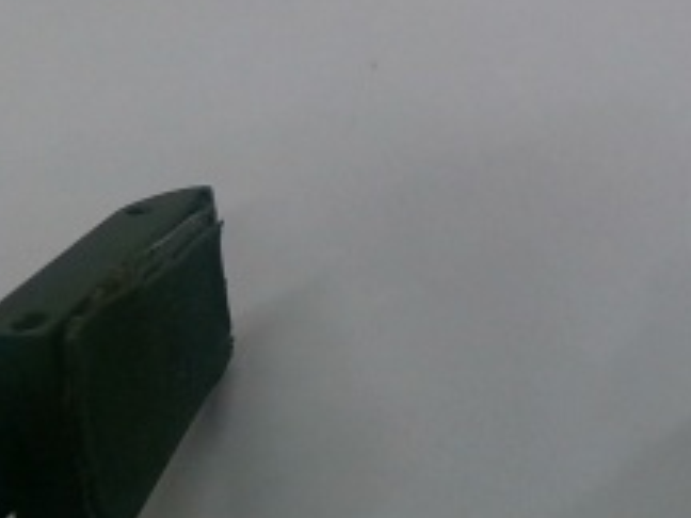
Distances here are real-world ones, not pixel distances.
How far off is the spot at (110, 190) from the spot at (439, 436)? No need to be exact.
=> 7 cm
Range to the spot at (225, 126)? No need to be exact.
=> 14 cm
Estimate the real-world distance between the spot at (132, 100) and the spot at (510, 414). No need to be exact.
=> 10 cm
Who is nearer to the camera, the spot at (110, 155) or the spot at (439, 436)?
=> the spot at (439, 436)
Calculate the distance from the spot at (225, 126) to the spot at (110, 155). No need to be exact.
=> 2 cm
